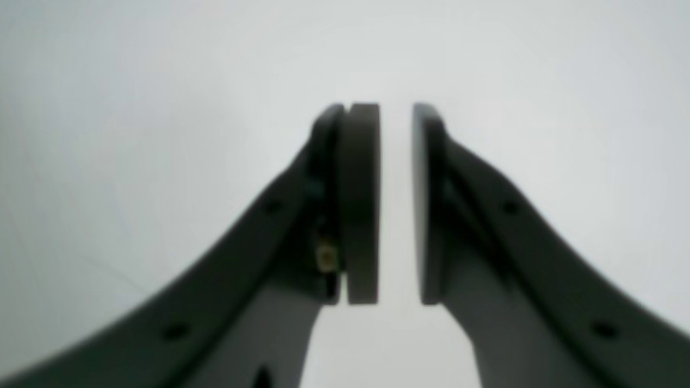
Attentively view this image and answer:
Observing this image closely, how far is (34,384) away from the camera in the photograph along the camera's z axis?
0.178ft

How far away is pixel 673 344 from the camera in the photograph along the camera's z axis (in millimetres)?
53

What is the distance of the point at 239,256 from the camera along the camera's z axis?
0.247 feet

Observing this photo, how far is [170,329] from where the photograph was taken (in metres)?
0.063

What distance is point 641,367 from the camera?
0.050 metres
